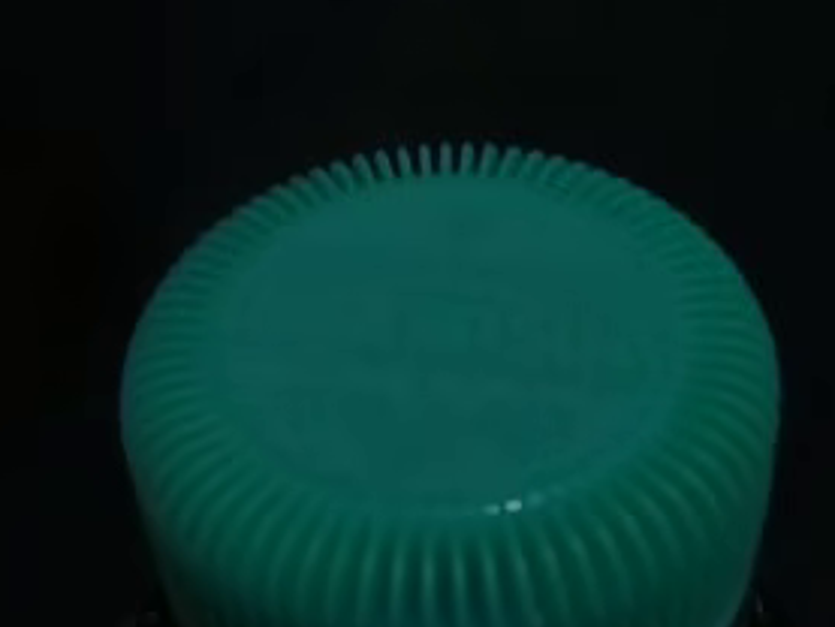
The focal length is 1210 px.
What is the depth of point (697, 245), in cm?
7.5
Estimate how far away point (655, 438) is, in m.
0.062
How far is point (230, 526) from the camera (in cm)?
6.2
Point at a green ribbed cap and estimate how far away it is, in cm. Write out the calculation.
Location: (453, 393)
Opposite edges: (131, 464), (770, 464)
Span in pixels = 770 - 131 = 639 px
Physical span ≈ 3.6 cm
Depth = focal length · physical span / span in pixels = 1210 · 3.6 / 639 = 6.8 cm
